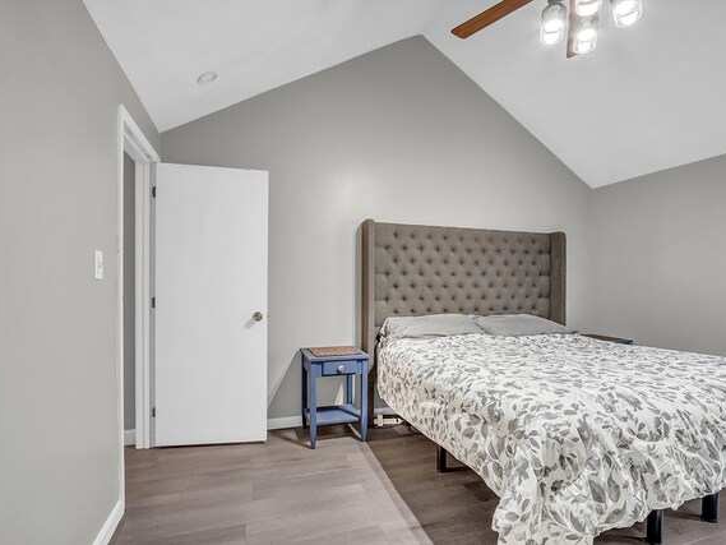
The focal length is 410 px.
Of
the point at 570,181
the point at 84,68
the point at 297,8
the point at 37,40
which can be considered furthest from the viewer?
the point at 570,181

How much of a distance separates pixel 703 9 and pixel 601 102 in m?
0.97

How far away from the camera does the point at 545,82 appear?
11.3 ft

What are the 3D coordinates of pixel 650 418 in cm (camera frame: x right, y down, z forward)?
(116, 59, 161)

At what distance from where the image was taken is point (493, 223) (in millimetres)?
3935

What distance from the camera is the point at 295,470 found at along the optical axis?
2583 mm

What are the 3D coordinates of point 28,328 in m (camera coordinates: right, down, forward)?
(-0.98, 0.17, 1.23)

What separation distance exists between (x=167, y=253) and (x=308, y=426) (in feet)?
5.60

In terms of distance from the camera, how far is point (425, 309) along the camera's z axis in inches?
141

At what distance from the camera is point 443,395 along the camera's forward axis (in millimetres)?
2148

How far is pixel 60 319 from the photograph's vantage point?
144cm

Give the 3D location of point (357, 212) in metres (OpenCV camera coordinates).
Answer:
(-0.04, -0.52, 3.52)

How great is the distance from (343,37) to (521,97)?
1.75m

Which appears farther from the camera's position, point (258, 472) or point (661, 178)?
point (661, 178)

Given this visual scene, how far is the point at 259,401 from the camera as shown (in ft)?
9.97

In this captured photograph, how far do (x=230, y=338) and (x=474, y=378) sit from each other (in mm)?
1798

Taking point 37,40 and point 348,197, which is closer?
point 37,40

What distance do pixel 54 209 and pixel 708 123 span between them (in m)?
4.03

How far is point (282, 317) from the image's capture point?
332 centimetres

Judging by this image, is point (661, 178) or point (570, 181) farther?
point (570, 181)

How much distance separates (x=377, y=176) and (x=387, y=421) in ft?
6.86

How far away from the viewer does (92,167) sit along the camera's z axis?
1.72m

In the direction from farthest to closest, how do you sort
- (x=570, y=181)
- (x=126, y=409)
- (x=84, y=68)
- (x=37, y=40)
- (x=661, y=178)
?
(x=570, y=181) → (x=661, y=178) → (x=126, y=409) → (x=84, y=68) → (x=37, y=40)
